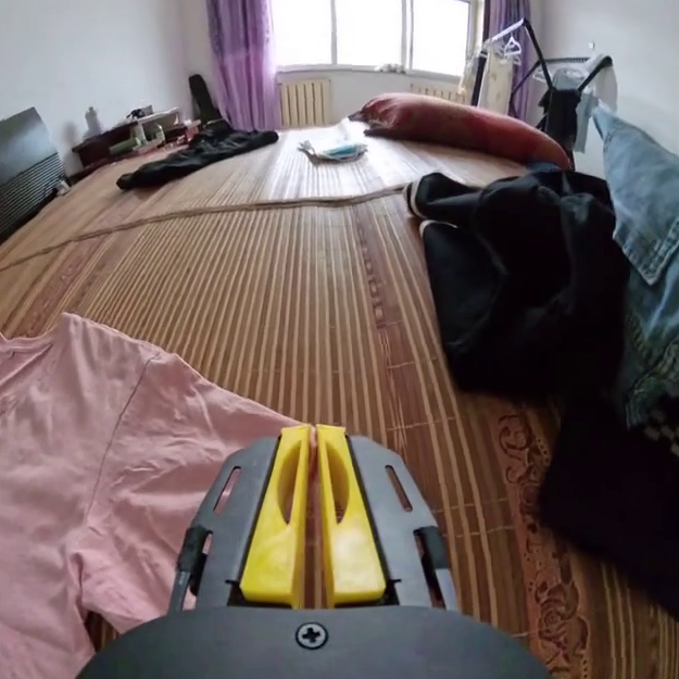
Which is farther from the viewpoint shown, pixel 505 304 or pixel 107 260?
pixel 107 260

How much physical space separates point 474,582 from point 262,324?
342mm

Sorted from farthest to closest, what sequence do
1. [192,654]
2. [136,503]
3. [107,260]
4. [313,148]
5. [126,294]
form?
[313,148], [107,260], [126,294], [136,503], [192,654]

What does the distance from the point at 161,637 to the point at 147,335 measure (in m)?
0.40

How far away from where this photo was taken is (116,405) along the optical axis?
27.4 cm

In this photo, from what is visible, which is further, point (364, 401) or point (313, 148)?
point (313, 148)

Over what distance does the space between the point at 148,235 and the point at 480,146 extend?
1.05 m

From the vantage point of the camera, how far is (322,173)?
0.75 m

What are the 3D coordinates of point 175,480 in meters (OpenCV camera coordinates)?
(-0.134, 0.112, 0.208)

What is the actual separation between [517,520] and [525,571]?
43mm

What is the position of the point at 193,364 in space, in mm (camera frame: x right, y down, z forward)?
(-166, 25, 324)

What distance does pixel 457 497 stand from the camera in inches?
8.47

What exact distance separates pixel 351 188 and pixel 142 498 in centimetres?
68.1

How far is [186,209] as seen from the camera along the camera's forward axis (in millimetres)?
628

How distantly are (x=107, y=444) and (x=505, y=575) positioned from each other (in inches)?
15.20

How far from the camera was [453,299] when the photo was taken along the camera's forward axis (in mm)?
316

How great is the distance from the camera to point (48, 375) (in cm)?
30.6

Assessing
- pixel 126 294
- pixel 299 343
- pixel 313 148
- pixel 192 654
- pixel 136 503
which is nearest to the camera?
pixel 192 654

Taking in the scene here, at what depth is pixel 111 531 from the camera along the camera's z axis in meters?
0.17

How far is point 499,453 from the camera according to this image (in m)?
0.24

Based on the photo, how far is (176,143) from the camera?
1850 mm

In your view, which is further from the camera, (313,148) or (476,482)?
(313,148)

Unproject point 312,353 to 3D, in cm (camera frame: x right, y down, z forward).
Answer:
(-3.0, 1.5, 33.7)
